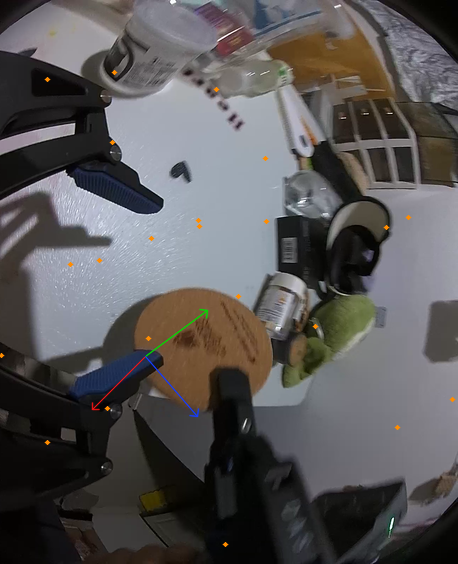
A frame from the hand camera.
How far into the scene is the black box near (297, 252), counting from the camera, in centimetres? 28.8 cm.
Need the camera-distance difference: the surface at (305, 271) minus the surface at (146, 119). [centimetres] 12.9 cm.
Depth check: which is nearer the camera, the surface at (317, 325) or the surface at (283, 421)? The surface at (317, 325).
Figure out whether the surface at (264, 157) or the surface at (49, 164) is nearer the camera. The surface at (49, 164).
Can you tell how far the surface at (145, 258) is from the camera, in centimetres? 18.2 cm.
